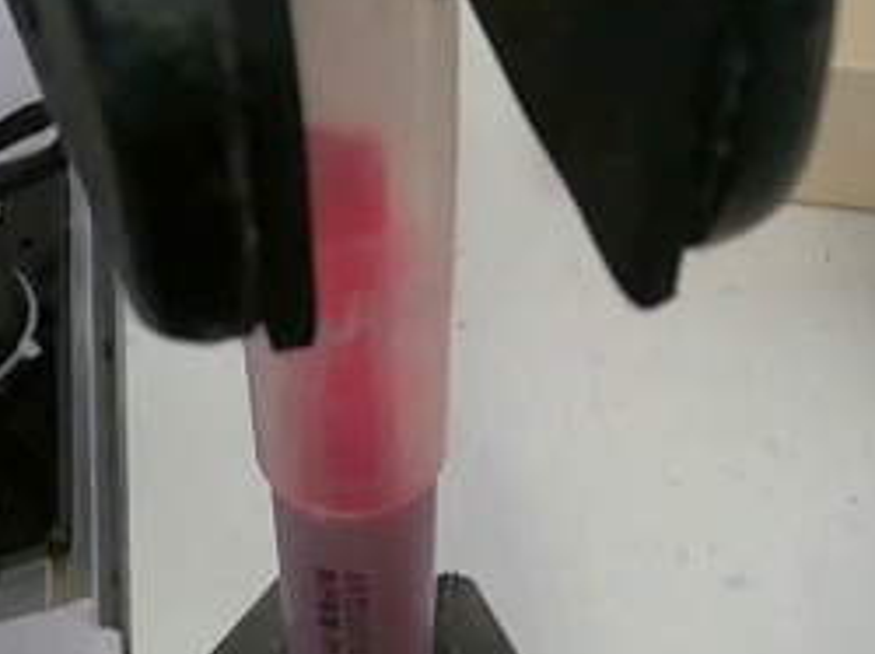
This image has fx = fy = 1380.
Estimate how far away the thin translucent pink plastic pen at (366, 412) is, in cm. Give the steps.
Actual span ≈ 1.2 cm
Endpoints: (255, 408), (447, 415)
Span in the image = √((447 − 255)² + (415 − 408)²) = 192 px
Depth = focal length × actual span ÷ span in the image = 1380 × 1.2 ÷ 192 = 8.6 cm
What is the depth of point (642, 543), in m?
0.439
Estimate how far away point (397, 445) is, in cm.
8.5
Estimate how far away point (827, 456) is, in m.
0.436
